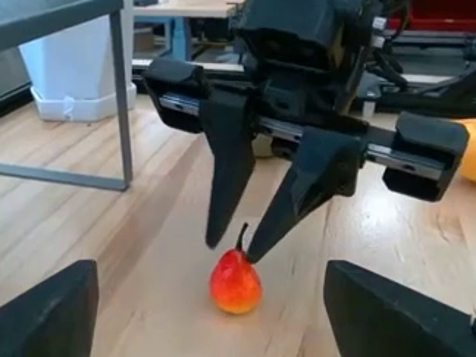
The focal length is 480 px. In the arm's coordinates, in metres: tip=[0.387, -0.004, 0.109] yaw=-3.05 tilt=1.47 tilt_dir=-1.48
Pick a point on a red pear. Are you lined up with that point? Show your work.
Red pear: pixel (237, 284)
Going straight down, the gripper lands: below the picture
Offset right in the picture ~ 0.026 m
Offset up in the picture ~ 0.123 m
Picture right, in the arm's axes = (cos(yaw), sin(yaw)) = (cos(-3.05), sin(-3.05)) = (-0.996, -0.091)
Picture up, in the arm's axes = (-sin(yaw), cos(yaw)) = (0.091, -0.996)
Move = offset right * picture right + offset up * picture up = 0.026 * (-0.996, -0.091) + 0.123 * (0.091, -0.996) = (-0.015, -0.125) m
Target = tip + move = (0.387, -0.004) + (-0.015, -0.125) = (0.372, -0.129) m
Length of the move = sqrt((-0.015)**2 + (-0.125)**2) = 0.126 m
Lined up (within 0.02 m)? 0.126 >= 0.02, so no
